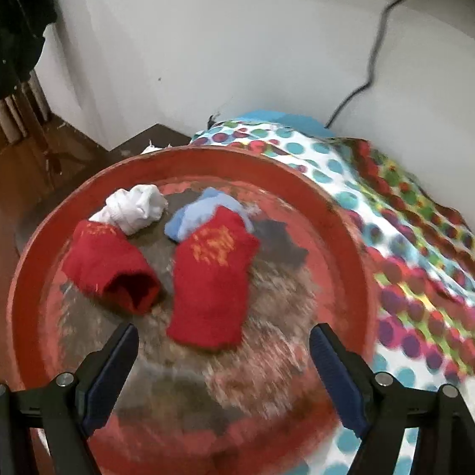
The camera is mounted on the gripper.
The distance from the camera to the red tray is 165 mm.
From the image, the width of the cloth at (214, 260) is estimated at 54 mm.
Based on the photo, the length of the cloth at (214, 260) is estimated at 98 mm.
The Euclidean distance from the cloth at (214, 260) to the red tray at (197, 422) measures 122 mm.
